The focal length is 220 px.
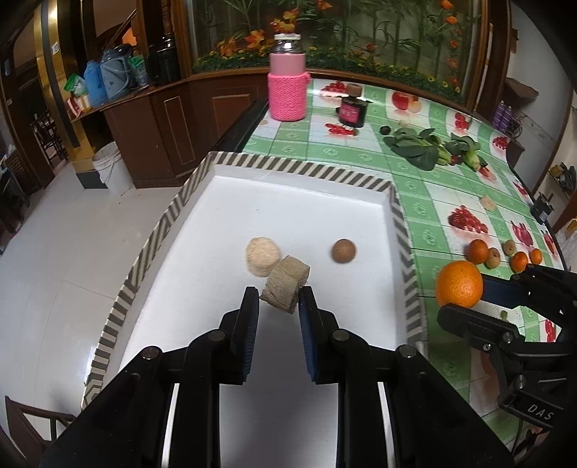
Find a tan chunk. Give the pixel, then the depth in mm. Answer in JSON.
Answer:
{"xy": [285, 288], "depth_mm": 108}

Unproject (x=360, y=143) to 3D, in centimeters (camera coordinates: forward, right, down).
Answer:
(35.6, 14.9, -16.7)

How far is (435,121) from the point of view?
0.44 metres

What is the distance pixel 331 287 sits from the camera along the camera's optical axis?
18.6 centimetres

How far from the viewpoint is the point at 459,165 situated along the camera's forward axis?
0.34 meters

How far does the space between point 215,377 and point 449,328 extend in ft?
0.40

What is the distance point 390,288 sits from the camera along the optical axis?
7.24 inches

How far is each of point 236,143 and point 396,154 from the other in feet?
0.92

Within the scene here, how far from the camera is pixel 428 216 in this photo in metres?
0.25

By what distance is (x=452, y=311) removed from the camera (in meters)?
0.09

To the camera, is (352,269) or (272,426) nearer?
(272,426)

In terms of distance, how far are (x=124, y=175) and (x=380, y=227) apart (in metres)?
1.81

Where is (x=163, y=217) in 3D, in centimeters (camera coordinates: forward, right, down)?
(17.9, -10.1, -1.6)

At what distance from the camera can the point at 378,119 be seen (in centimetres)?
44.6

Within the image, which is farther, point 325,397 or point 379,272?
point 379,272

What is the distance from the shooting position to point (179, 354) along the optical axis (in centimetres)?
7.1

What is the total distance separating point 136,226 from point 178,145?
0.59 metres

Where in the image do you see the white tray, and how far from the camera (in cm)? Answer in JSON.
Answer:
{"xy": [289, 173], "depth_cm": 25.1}

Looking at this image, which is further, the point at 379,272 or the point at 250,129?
the point at 250,129
